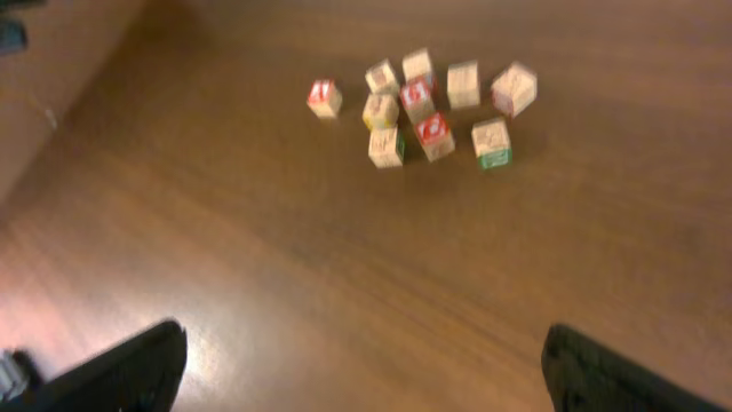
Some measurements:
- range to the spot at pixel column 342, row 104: 50.4 centimetres
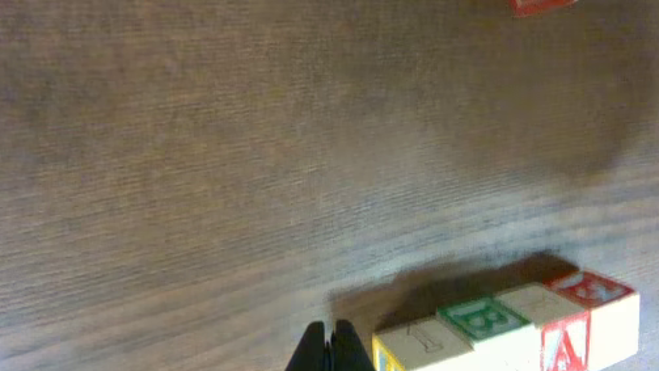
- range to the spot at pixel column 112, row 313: 14.1 centimetres
